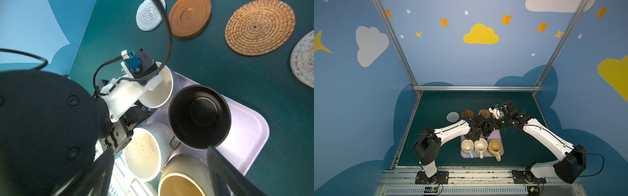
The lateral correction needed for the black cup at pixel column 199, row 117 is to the right.
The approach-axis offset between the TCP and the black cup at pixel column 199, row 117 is 13 centimeters.
